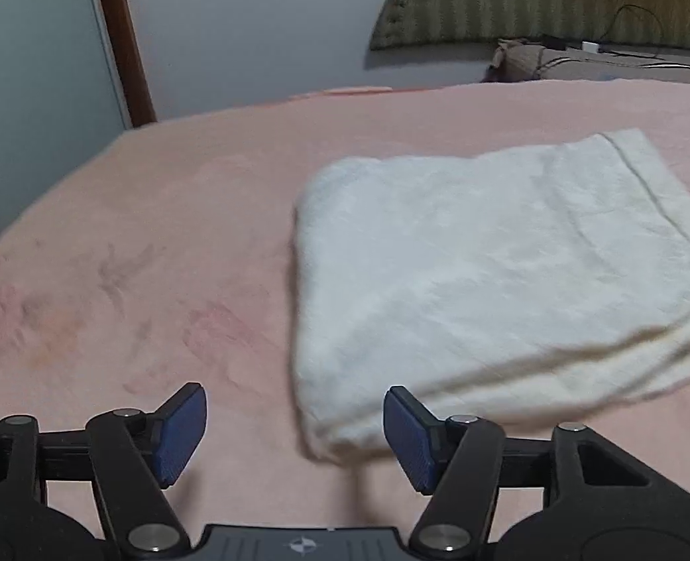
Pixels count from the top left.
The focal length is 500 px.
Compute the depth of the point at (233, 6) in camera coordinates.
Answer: 132.6 cm
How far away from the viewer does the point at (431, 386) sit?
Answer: 19.7 cm
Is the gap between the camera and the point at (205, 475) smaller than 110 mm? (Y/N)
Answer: N
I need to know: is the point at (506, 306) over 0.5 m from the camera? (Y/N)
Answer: N
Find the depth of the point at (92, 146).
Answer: 116.3 cm
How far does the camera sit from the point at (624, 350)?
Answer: 20.6 cm
